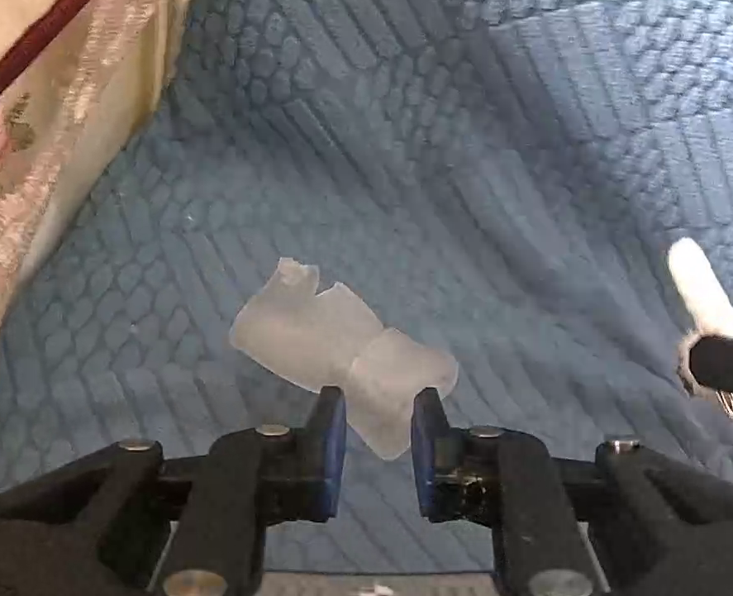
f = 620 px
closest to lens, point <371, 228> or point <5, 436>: point <5, 436>
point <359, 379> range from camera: 6.7 inches
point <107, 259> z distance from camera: 8.7 inches
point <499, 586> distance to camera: 2.5 inches
